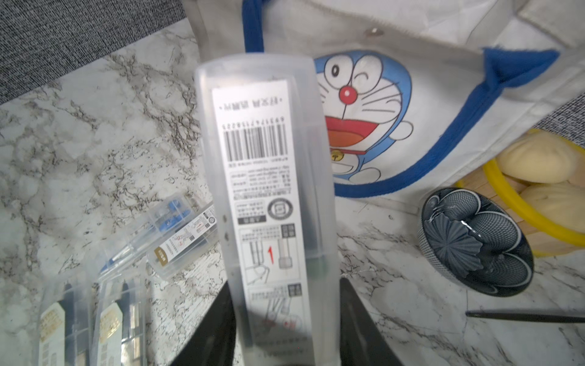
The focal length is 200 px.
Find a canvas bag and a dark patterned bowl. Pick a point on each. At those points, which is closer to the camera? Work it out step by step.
Canvas bag: at (423, 112), depth ~ 18.6 cm
Dark patterned bowl: at (472, 240), depth ~ 26.7 cm
Compare the depths: 18.6 < 26.7
Answer: canvas bag
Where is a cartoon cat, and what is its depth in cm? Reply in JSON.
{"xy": [364, 83], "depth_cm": 17.2}
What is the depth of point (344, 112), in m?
0.195
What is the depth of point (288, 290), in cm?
6.2
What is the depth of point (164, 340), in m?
0.224
